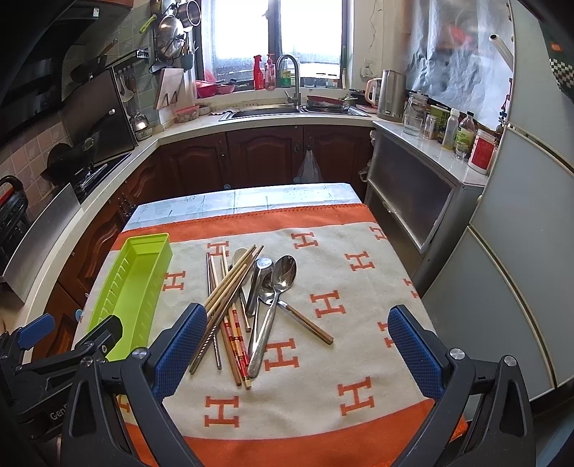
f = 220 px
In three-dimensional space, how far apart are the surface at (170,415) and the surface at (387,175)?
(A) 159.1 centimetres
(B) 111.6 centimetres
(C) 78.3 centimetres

(B) 111.6 centimetres

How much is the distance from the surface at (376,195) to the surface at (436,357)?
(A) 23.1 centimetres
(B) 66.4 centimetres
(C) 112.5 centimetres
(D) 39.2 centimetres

(C) 112.5 centimetres

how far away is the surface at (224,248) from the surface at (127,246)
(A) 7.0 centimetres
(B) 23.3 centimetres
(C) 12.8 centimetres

(B) 23.3 centimetres

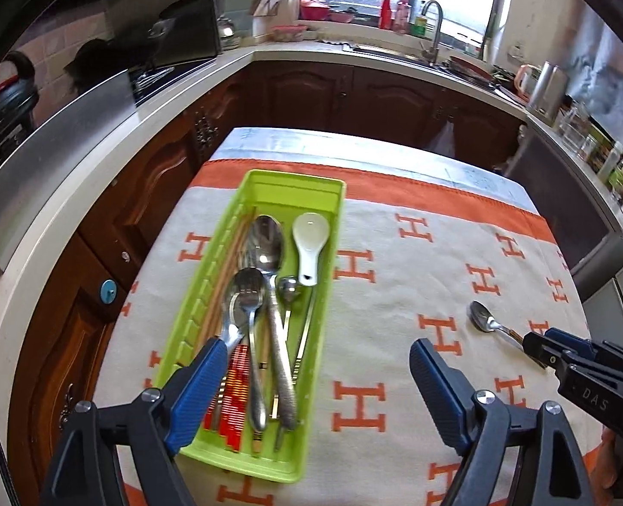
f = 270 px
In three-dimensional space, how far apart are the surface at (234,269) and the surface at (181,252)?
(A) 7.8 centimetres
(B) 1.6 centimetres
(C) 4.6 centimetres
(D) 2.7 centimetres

(A) 7.8 centimetres

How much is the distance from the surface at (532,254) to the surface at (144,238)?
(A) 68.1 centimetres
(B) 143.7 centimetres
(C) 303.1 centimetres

(A) 68.1 centimetres

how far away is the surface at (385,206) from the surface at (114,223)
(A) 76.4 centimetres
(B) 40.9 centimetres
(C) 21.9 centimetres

(B) 40.9 centimetres

